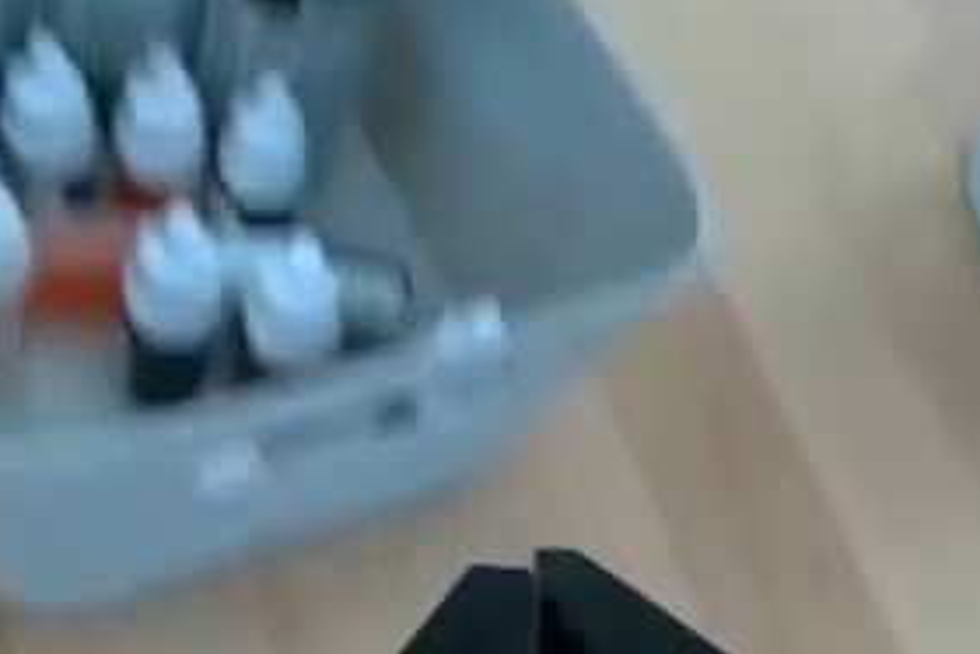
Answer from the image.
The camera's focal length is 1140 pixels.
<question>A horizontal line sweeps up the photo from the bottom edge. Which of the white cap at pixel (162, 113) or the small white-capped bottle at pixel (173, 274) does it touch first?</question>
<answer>The small white-capped bottle.</answer>
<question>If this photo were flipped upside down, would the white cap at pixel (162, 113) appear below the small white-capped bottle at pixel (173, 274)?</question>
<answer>Yes.</answer>
